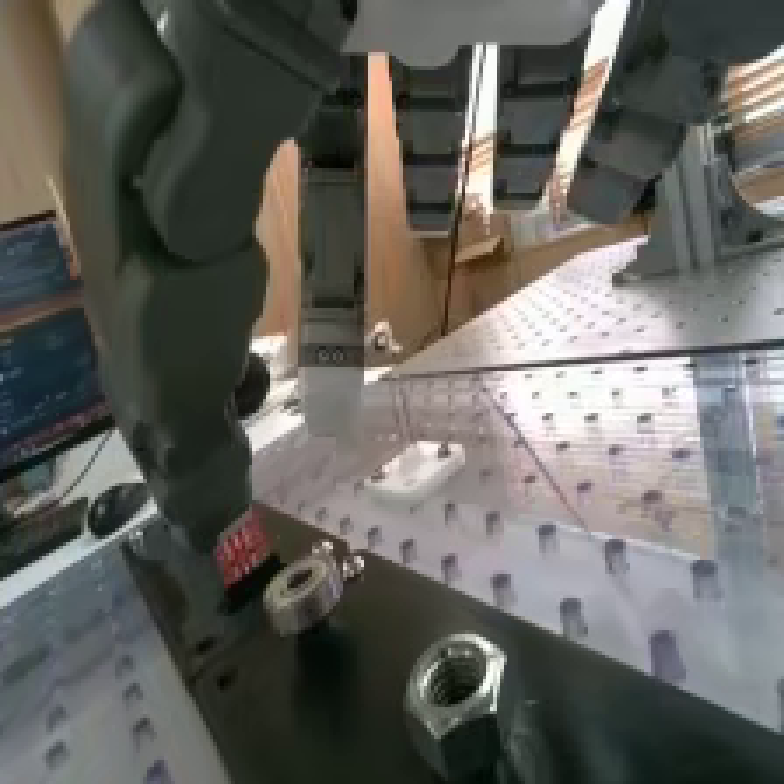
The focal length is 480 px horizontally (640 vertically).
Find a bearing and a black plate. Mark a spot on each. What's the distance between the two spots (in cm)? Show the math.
Bearing: pixel (302, 596), depth ≈ 13.9 cm
Black plate: pixel (351, 701), depth ≈ 12.4 cm
Gap in the image plane ≈ 2.2 cm
Depth gap = 13.9 - 12.4 = 1.5 cm
Total distance = √(gap in the image plane² + depth gap²) = √(2.2² + 1.5²) = 2.7 cm
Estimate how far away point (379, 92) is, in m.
3.383
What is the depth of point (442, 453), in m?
0.236
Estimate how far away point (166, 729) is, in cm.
15.2
